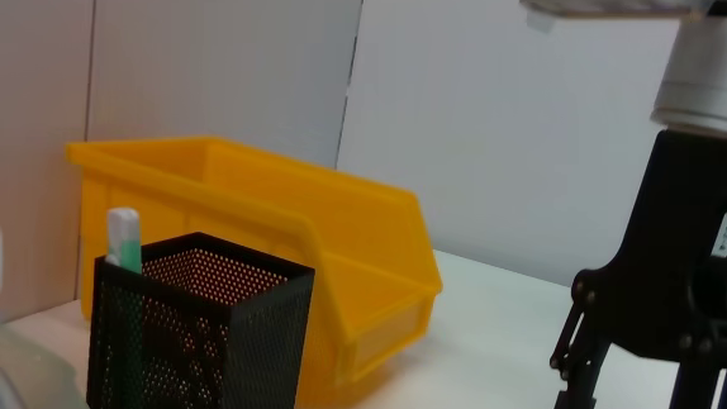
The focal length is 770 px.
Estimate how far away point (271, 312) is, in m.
0.345
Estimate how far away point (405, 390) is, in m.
0.520
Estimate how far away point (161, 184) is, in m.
0.461
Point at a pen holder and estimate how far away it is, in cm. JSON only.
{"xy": [198, 336], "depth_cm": 32.3}
